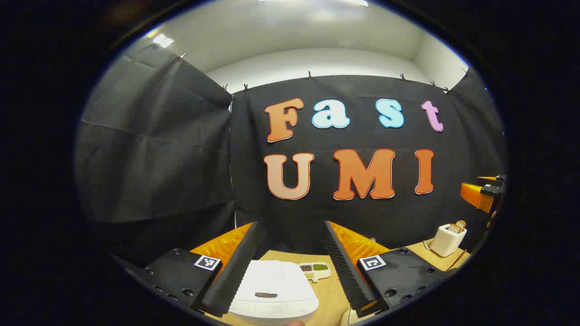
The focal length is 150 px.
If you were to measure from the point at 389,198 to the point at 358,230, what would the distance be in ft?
0.913

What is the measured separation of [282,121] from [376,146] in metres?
0.615

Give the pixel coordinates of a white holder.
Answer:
(447,239)

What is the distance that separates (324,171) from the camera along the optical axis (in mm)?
803

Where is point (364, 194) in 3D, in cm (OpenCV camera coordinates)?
(41.4, 18.6, 71.7)

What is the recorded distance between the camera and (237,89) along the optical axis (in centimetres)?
119.3

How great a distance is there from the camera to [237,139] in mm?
1023

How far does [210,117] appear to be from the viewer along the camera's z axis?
84.0 cm

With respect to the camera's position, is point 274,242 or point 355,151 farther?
point 274,242

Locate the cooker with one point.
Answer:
(274,294)

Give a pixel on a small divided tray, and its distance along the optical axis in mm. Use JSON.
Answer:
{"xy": [315, 270], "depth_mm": 510}

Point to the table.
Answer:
(333, 297)

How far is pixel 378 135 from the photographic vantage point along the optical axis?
0.717 metres

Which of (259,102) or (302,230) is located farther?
(259,102)

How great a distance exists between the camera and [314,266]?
55.3 cm

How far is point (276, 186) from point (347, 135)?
563 millimetres

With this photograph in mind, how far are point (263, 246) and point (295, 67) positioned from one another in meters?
1.741

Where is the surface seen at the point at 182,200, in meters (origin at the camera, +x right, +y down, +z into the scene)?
(-0.558, 0.212, 0.576)

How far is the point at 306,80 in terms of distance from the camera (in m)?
0.903

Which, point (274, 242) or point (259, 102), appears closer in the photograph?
point (274, 242)

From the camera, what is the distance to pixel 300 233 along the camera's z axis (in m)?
0.825
